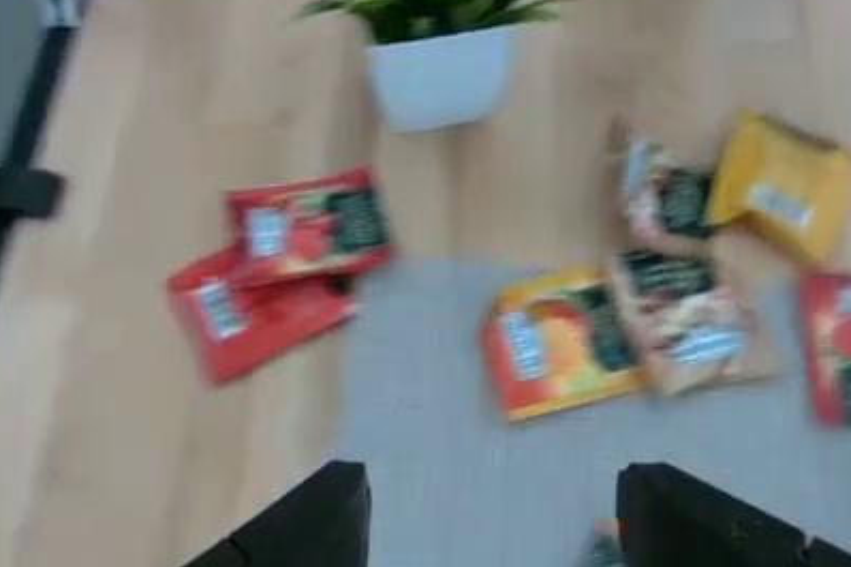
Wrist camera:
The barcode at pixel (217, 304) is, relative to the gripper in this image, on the left.
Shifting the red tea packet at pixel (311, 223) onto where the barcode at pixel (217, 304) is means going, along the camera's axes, 4.3 centimeters to the left, 4.0 centimeters down and 1.0 centimeters back.
